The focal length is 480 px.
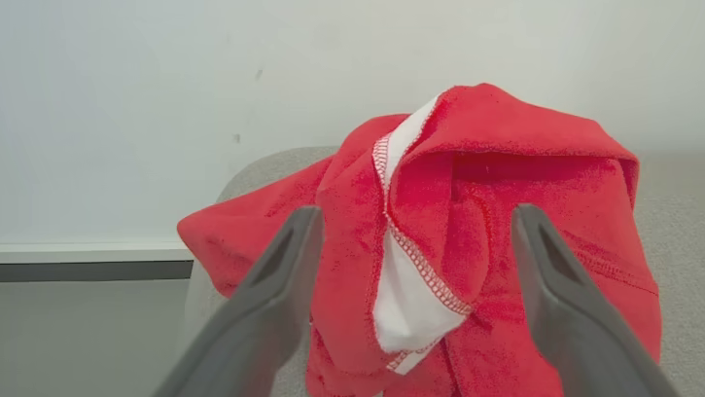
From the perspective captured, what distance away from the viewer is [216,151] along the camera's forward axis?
636 millimetres

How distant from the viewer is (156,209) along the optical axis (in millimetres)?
695

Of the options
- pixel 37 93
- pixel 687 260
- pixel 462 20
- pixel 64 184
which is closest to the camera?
pixel 687 260

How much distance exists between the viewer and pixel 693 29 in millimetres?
506

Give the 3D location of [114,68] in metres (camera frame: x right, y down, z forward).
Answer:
(-0.257, -0.142, 0.571)

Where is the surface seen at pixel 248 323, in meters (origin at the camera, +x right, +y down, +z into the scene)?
(-0.017, 0.020, 0.081)

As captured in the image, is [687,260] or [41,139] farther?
[41,139]

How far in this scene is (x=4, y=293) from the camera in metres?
0.726

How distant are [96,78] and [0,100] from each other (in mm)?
117

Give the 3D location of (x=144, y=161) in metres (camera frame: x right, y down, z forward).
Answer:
(-0.255, -0.047, 0.646)

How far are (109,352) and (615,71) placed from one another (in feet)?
2.390

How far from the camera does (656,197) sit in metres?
0.388

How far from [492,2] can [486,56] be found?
61 millimetres

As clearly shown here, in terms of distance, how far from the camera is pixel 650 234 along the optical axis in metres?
0.345

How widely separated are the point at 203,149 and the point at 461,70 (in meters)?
0.332

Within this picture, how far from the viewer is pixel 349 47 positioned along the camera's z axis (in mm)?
545

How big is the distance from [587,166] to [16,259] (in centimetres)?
80.7

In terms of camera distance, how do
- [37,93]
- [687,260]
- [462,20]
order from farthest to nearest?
[37,93]
[462,20]
[687,260]

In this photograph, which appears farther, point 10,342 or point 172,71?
point 10,342

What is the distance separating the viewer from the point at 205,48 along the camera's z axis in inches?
21.79

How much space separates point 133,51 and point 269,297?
54.9cm

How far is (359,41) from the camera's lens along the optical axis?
540 mm

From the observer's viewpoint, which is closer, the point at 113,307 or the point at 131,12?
the point at 131,12
